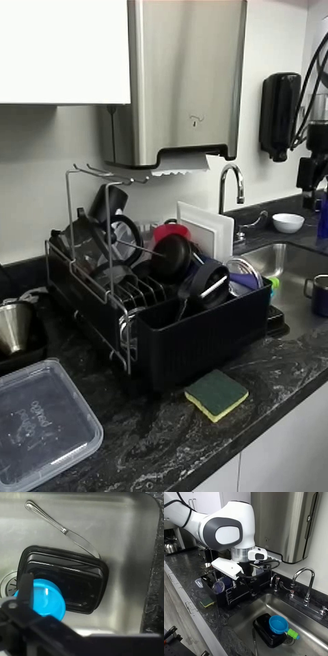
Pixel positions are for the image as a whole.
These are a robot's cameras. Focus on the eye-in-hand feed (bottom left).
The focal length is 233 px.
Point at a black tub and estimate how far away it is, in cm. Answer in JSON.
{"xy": [70, 582], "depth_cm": 53.9}
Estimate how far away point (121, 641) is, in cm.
9.3
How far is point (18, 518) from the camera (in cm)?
53.8
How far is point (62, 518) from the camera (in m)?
0.53
